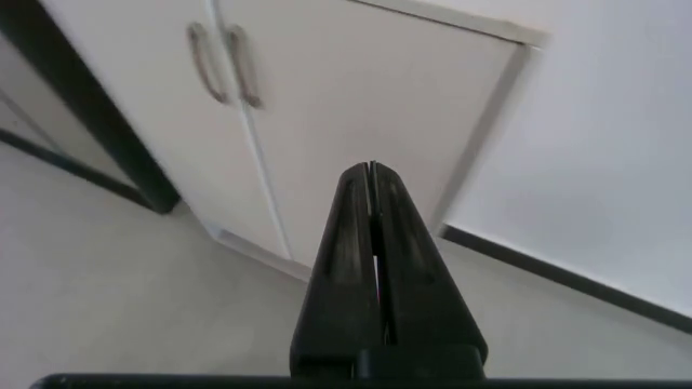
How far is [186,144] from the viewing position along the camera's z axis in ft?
2.09

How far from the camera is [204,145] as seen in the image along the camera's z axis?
608mm

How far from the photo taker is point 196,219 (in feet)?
3.39

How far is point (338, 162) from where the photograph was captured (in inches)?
19.33

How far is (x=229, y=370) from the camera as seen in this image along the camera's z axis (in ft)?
2.71

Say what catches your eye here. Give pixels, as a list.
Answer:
- cabinet [357, 119]

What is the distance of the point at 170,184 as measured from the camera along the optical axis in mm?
1048

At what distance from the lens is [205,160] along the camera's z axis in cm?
65.8
